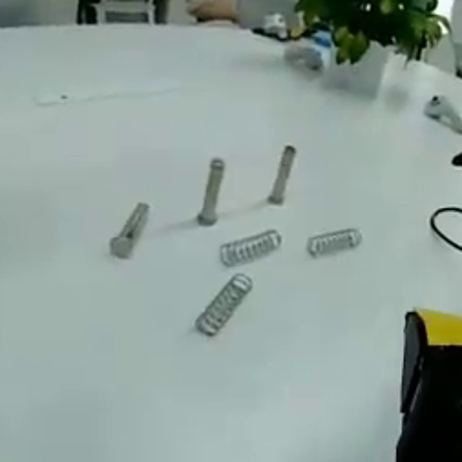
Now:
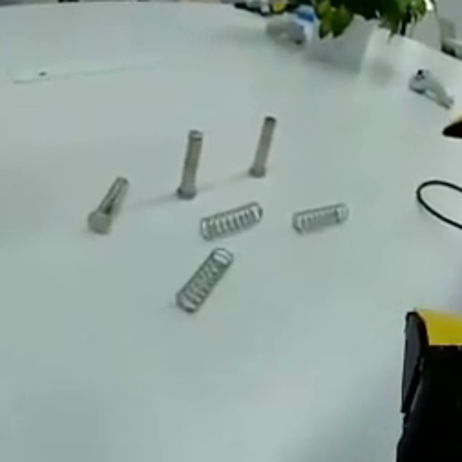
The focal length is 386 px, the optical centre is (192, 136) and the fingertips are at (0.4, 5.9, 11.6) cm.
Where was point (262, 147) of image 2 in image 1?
[281, 175]
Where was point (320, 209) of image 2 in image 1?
[334, 233]
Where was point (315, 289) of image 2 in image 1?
[329, 314]
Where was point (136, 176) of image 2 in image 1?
[157, 202]
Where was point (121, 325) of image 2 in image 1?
[141, 348]
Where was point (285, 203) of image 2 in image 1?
[301, 229]
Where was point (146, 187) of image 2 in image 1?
[167, 213]
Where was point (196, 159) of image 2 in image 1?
[217, 187]
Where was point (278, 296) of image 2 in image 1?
[294, 321]
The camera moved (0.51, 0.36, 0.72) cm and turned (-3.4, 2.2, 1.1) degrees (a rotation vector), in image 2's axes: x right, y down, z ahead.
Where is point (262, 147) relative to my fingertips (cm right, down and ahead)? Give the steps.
In image 1: (281, 175)
Lens distortion: small
Corrected for the turn = (281, 175) rotated by (3.4, -2.2, -1.1) degrees = (266, 150)
Disparity in x = 266 - 262 = 4 px, too small to triangulate
Depth by eye: about 35.4 cm
Right of the camera = (x - centre x) * depth / focal length = (262 - 192) * 35.4 / 386 = 6.4 cm
Down from the camera = (y - centre y) * depth / focal length = (147 - 136) * 35.4 / 386 = 1.0 cm
From the fingertips = (right, down, depth) - fingertips = (6.4, 1.0, 35.4) - (0.4, 5.9, 11.6) = (6.0, -4.9, 23.8) cm
Between the fingers? no
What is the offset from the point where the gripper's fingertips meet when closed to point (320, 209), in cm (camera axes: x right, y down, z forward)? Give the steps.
In image 1: (334, 233)
Lens distortion: too large to triangulate
Depth by eye: about 31.0 cm
Right of the camera: about 10.8 cm
Down from the camera: about 6.1 cm
From the fingertips = (right, down, depth) - fingertips = (10.8, 6.1, 31.0) - (0.4, 5.9, 11.6) = (10.4, 0.2, 19.4) cm
Between the fingers? no
